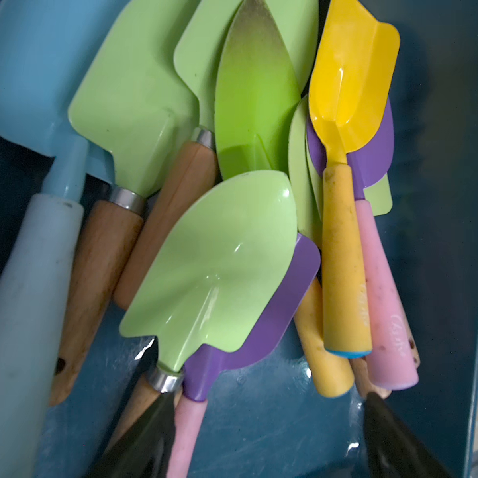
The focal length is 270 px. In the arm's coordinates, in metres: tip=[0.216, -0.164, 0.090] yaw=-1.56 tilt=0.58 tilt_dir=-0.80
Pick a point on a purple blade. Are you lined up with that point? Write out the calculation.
Purple blade: at (210, 361)
Going straight down, the gripper lands at: (226, 319)
Gap right in the picture ≈ -0.009 m
Gap up in the picture ≈ -0.023 m
Picture right, in the arm's axes = (cos(yaw), sin(yaw)) = (cos(-1.56), sin(-1.56)) = (0.011, -1.000)
Picture up, in the arm's axes = (-sin(yaw), cos(yaw)) = (1.000, 0.011)
Move = gap right * picture right + gap up * picture up = -0.009 * (0.011, -1.000) + (-0.023) * (1.000, 0.011) = (-0.023, 0.009) m
Goal = tip + move = (0.216, -0.164) + (-0.023, 0.009) = (0.193, -0.155) m
Length of the move = sqrt((-0.023)^2 + 0.009^2) = 0.025 m
Lined up (within 0.02 m)? 0.025 >= 0.02, so no
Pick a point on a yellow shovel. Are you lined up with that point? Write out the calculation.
Yellow shovel: at (358, 48)
Going straight down, the gripper lands at: (226, 319)
Gap right in the picture ≈ 0.083 m
Gap up in the picture ≈ 0.150 m
Picture right, in the arm's axes = (cos(yaw), sin(yaw)) = (cos(-1.56), sin(-1.56)) = (0.011, -1.000)
Picture up, in the arm's axes = (-sin(yaw), cos(yaw)) = (1.000, 0.011)
Move = gap right * picture right + gap up * picture up = 0.083 * (0.011, -1.000) + 0.150 * (1.000, 0.011) = (0.151, -0.081) m
Goal = tip + move = (0.216, -0.164) + (0.151, -0.081) = (0.367, -0.245) m
Length of the move = sqrt(0.151^2 + (-0.081)^2) = 0.171 m
Lined up (within 0.02 m)? 0.171 >= 0.02, so no
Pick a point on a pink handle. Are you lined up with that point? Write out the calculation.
Pink handle: at (393, 374)
Going straight down, the gripper lands at: (226, 319)
Gap right in the picture ≈ 0.076 m
Gap up in the picture ≈ -0.024 m
Picture right, in the arm's axes = (cos(yaw), sin(yaw)) = (cos(-1.56), sin(-1.56)) = (0.011, -1.000)
Picture up, in the arm's axes = (-sin(yaw), cos(yaw)) = (1.000, 0.011)
Move = gap right * picture right + gap up * picture up = 0.076 * (0.011, -1.000) + (-0.024) * (1.000, 0.011) = (-0.023, -0.076) m
Goal = tip + move = (0.216, -0.164) + (-0.023, -0.076) = (0.193, -0.240) m
Length of the move = sqrt((-0.023)^2 + (-0.076)^2) = 0.079 m
Lined up (within 0.02 m)? 0.079 >= 0.02, so no
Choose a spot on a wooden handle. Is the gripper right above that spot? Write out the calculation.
Wooden handle: at (194, 173)
Going straight down, the gripper lands at: (226, 319)
Gap right in the picture ≈ -0.017 m
Gap up in the picture ≈ 0.073 m
Picture right, in the arm's axes = (cos(yaw), sin(yaw)) = (cos(-1.56), sin(-1.56)) = (0.011, -1.000)
Picture up, in the arm's axes = (-sin(yaw), cos(yaw)) = (1.000, 0.011)
Move = gap right * picture right + gap up * picture up = -0.017 * (0.011, -1.000) + 0.073 * (1.000, 0.011) = (0.073, 0.018) m
Goal = tip + move = (0.216, -0.164) + (0.073, 0.018) = (0.289, -0.146) m
Length of the move = sqrt(0.073^2 + 0.018^2) = 0.075 m
Lined up (within 0.02 m)? 0.075 >= 0.02, so no
